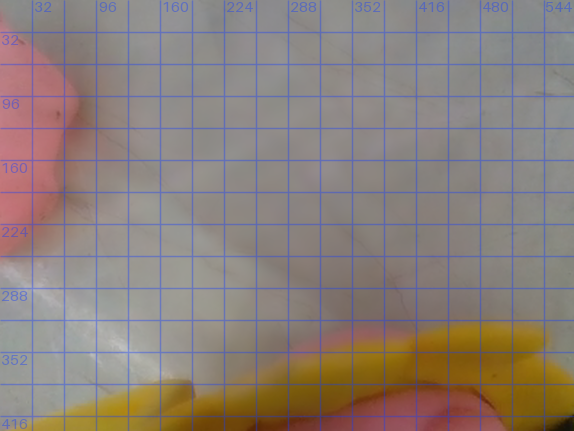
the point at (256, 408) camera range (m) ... 0.068
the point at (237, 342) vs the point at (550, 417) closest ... point at (550, 417)
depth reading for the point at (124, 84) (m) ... 0.121
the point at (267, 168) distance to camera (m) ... 0.115
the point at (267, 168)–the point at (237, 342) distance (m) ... 0.035
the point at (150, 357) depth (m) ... 0.120
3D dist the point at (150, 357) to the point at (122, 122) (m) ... 0.048
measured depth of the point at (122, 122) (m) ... 0.121
